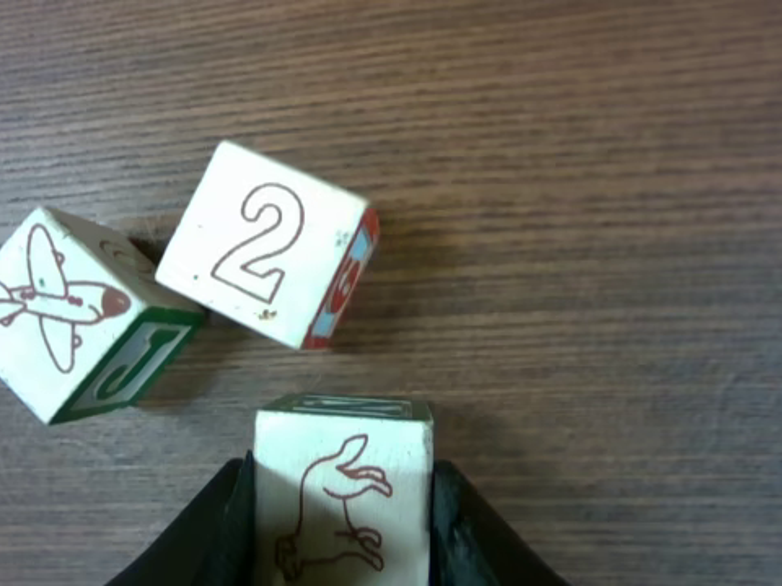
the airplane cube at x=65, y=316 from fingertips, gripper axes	Left by 0.050 metres / up by 0.027 metres / forward by 0.013 metres.
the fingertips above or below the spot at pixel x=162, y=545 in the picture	Above.
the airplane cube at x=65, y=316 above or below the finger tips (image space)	Above.
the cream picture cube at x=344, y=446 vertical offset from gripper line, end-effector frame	Up by 0.013 metres.
